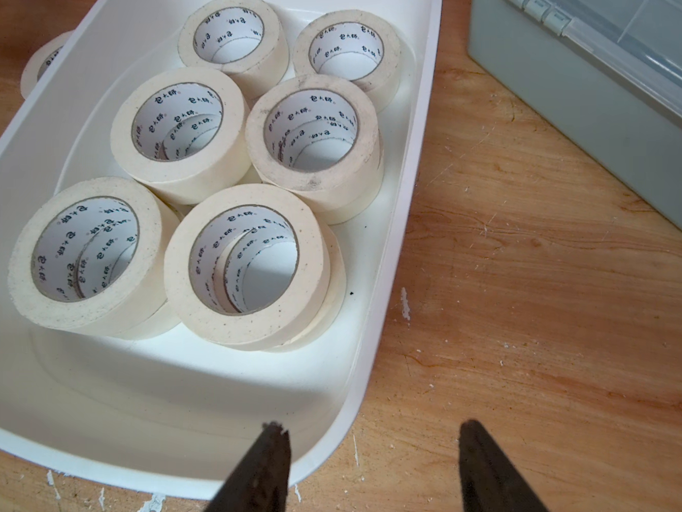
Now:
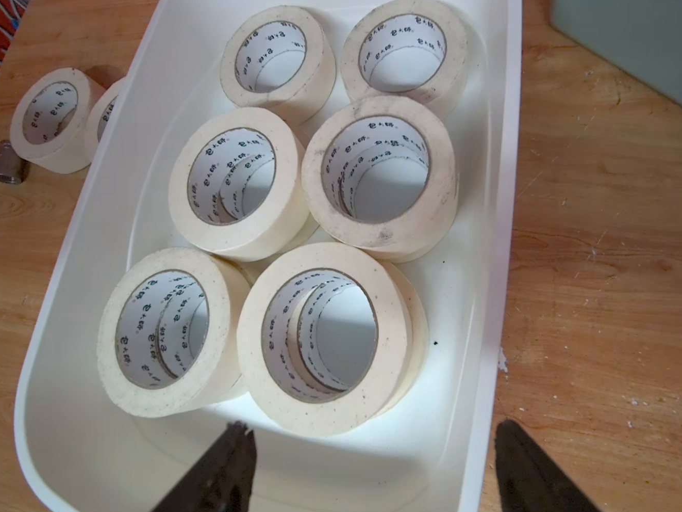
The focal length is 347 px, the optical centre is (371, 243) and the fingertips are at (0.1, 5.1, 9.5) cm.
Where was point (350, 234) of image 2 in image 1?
[284, 179]
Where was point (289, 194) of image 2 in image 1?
[232, 141]
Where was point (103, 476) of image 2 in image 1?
out of view
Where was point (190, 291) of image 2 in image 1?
[119, 231]
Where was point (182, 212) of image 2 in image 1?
[123, 147]
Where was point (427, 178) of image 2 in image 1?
[354, 141]
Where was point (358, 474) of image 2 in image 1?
[267, 406]
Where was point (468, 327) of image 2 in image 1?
[377, 272]
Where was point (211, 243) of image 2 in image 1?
[150, 176]
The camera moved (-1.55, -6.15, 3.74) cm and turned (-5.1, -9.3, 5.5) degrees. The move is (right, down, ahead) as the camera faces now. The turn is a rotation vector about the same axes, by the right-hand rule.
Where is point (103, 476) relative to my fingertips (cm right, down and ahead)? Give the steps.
Match in image 1: out of view, so can't triangulate
Depth ≈ 24.9 cm
Right of the camera ≈ -19.3 cm
Down from the camera ≈ 15.6 cm
From the fingertips = (right, down, depth) − fingertips = (-19.3, 15.6, 24.9) − (0.1, 5.1, 9.5) = (-19.4, 10.5, 15.4) cm
If I closed now, would that point be between the fingertips? no
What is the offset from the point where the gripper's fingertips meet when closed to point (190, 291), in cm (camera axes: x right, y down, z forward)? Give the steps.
Match in image 1: (119, 231)
Lens distortion: small
With the camera's turn undone = (119, 231) rotated by (5.1, 9.3, -5.5) degrees = (194, 222)
Disparity in y = 222 − 291 = -69 px
Pixels from centre = 222 − 243 = -21 px
Depth = (focal length × move down − pixels from centre × move ahead) / disparity = (347 × (-6.15) − (-21) × 3.74) / (-69) = (-2134.05 − (-78.54)) / (-69) = -2055.51 / (-69) = 29.8 cm
Right of the camera ≈ -15.6 cm
Down from the camera ≈ 3.9 cm
From the fingertips = (right, down, depth) − fingertips = (-15.6, 3.9, 29.8) − (0.1, 5.1, 9.5) = (-15.7, -1.2, 20.3) cm
If I closed now, would that point be between the fingertips? no
